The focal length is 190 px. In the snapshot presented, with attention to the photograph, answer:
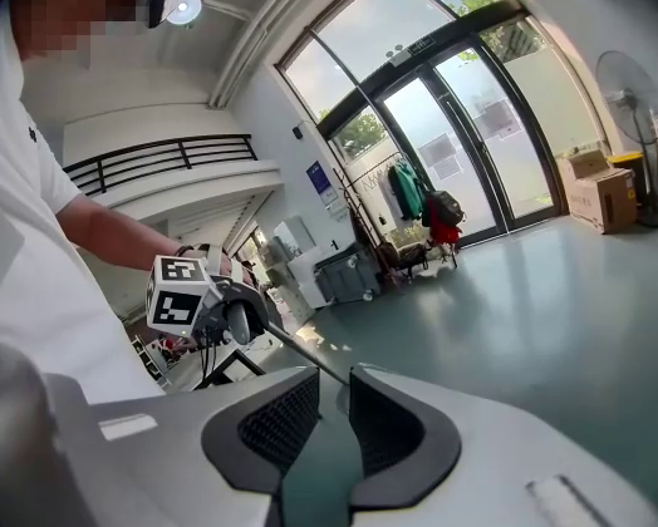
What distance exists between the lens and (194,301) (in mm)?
207

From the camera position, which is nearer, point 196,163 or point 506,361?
point 506,361

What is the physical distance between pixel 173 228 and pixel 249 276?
3.233 m

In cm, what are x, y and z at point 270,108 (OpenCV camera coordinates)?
(-98.5, -259.9, 267.1)

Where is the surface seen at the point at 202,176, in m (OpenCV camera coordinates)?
(-1.694, -1.193, 2.217)

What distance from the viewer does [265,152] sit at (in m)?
3.099

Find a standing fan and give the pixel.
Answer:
(631, 89)

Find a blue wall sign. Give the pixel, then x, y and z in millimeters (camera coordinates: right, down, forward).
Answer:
(315,177), at (-204, -1301, 2769)

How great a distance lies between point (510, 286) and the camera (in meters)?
1.094

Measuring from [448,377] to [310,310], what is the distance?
2866 mm

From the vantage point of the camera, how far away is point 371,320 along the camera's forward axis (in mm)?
1915

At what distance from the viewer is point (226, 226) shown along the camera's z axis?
405.5 cm

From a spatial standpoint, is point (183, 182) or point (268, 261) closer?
point (183, 182)

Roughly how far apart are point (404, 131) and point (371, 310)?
90.38 inches

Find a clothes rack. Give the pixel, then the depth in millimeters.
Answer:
(415, 208), 1901 millimeters

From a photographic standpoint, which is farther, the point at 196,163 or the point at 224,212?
the point at 224,212

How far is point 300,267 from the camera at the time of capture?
316.0cm

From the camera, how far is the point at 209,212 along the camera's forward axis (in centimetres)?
304.3

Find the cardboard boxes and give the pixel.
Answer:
(597,177)

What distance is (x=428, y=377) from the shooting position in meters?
0.892

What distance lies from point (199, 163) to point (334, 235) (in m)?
2.360

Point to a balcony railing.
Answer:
(172, 157)
